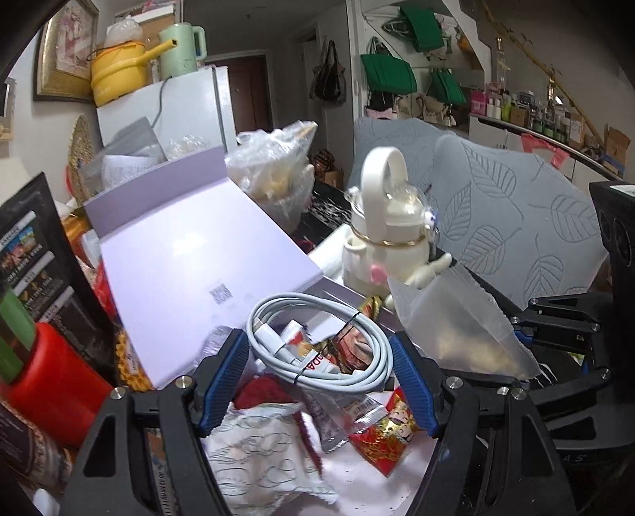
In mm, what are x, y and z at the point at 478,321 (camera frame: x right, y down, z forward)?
(65, 21, 80)

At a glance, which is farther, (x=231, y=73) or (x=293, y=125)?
(x=231, y=73)

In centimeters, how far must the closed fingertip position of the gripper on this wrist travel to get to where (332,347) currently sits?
10.4

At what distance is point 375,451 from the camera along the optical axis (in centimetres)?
15.4

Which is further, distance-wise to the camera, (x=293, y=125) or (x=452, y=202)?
(x=452, y=202)

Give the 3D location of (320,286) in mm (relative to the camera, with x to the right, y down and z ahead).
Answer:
(4, 21, 287)

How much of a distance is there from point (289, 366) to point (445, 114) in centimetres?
263.9

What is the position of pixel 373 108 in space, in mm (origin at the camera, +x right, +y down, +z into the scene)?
(438, -1223, 1535)

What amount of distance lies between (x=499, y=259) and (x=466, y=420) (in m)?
0.464

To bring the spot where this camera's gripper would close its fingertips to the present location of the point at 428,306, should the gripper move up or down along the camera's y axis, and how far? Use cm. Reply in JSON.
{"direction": "up", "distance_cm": 2.0}

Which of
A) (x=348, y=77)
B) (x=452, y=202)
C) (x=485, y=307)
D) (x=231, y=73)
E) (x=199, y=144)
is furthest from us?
(x=231, y=73)

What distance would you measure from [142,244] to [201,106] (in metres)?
0.709

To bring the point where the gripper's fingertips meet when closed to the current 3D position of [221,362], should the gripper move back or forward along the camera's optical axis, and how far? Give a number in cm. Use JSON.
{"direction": "back", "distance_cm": 4.5}

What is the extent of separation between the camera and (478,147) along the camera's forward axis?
1.296 ft

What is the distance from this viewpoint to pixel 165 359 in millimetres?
186

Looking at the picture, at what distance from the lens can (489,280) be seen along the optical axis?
0.401 meters

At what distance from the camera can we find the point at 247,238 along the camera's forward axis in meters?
0.287

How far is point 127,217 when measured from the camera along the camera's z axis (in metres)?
0.253

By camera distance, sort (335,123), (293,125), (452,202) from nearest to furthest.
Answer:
(293,125)
(452,202)
(335,123)

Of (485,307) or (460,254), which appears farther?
(460,254)

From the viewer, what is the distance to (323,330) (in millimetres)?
288

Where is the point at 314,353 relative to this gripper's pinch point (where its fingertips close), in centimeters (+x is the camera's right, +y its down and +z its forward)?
(-0.1, 0.4, -2.3)

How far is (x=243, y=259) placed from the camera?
10.60 inches

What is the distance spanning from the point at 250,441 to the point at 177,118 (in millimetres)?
926

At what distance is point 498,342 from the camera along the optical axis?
0.080 metres

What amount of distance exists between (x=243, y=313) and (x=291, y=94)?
10.835 feet

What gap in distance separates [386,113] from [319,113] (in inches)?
37.71
